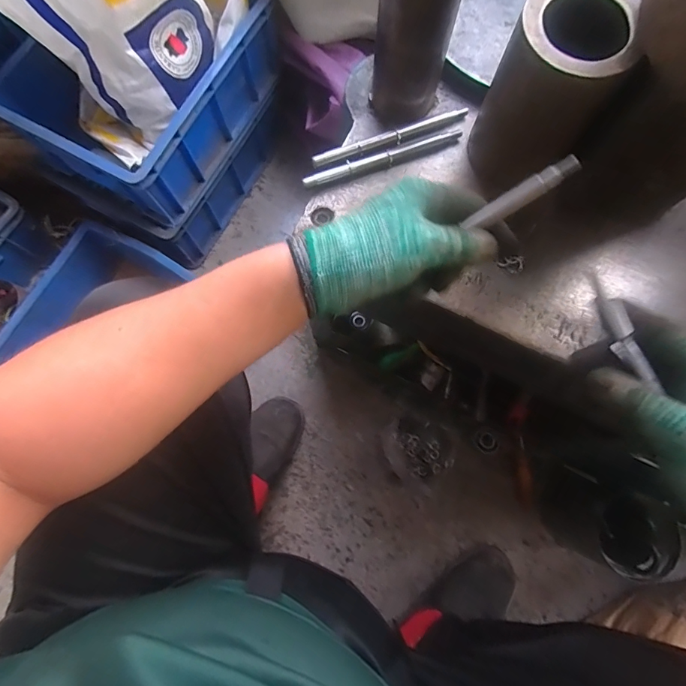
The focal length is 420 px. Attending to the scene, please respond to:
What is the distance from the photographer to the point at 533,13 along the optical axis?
0.29 metres

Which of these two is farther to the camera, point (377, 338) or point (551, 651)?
point (377, 338)

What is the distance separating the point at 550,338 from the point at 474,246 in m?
0.15

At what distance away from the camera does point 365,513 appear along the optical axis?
767 millimetres

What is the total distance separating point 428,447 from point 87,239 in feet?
2.27

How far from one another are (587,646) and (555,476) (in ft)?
1.44

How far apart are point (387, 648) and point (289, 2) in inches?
35.64

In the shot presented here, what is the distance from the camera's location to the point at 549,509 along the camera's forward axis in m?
0.78

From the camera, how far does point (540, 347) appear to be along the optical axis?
14.90 inches

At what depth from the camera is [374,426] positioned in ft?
2.59

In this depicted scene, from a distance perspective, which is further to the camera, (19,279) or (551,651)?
(19,279)

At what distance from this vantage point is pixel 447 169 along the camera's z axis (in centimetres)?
41.6

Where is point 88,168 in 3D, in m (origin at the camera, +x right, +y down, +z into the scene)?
(-0.378, -0.259, 0.625)

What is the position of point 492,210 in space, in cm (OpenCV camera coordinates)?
(10.3, -9.1, 28.8)

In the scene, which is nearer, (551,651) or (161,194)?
(551,651)

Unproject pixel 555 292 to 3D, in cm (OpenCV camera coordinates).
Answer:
(19.8, -4.7, 39.3)

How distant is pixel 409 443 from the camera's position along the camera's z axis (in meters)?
0.77

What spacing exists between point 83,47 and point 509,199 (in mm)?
654

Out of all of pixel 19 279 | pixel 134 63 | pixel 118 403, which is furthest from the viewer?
pixel 19 279

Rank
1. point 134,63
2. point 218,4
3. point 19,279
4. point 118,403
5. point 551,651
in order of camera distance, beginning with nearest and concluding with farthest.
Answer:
point 118,403, point 551,651, point 134,63, point 218,4, point 19,279

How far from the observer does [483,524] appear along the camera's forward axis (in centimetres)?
77.5

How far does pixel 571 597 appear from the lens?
2.459 ft

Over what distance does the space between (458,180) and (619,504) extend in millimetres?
568
